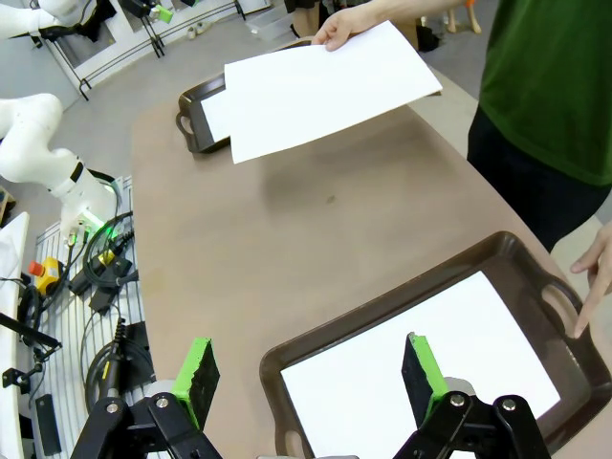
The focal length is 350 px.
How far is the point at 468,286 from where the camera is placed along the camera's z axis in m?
0.41

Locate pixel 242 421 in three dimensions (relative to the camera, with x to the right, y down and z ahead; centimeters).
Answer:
(-8.3, 23.0, 39.2)

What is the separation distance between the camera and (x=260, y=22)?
3.21 meters

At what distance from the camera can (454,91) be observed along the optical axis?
191.3cm

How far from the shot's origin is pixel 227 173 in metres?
0.64

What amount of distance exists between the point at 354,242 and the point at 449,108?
1752 millimetres

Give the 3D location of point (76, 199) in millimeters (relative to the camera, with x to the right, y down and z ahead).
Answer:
(-599, -108, 744)

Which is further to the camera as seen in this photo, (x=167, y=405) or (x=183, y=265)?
(x=183, y=265)

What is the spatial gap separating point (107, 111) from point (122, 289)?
3322 millimetres

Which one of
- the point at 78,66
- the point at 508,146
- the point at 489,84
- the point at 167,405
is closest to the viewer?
the point at 167,405

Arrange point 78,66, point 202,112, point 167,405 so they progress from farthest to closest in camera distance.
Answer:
point 78,66, point 202,112, point 167,405

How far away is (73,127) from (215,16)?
231.1 centimetres

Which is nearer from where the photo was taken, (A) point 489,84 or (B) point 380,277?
(B) point 380,277

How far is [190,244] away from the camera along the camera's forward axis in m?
0.56

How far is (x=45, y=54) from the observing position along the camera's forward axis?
3027 millimetres

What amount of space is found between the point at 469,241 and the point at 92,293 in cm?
82.2

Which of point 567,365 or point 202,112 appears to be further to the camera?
point 202,112

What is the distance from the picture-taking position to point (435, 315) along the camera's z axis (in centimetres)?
40.7

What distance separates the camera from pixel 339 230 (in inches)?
20.09

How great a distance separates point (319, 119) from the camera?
1.474 feet

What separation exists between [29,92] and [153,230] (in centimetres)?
448.9

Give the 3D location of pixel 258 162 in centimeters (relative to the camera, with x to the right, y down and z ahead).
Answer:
(-9.1, -14.9, 63.2)

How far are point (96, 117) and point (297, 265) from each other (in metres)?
3.78
